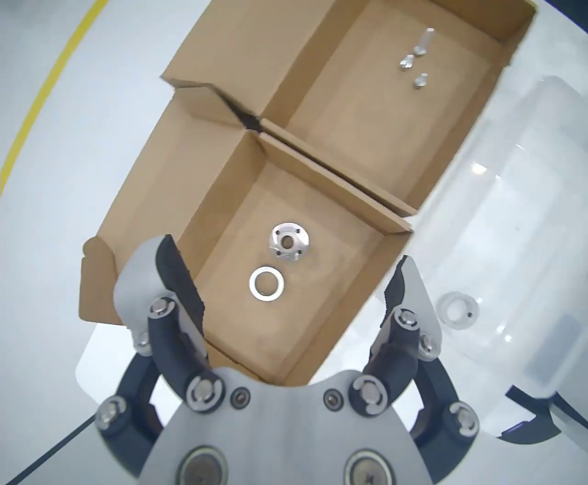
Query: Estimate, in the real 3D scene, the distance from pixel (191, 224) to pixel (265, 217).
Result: ~10cm
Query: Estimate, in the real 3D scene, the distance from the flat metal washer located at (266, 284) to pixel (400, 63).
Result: ~37cm
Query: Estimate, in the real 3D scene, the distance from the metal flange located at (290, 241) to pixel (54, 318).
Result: ~168cm
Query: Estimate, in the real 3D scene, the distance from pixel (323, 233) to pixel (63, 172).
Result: ~159cm
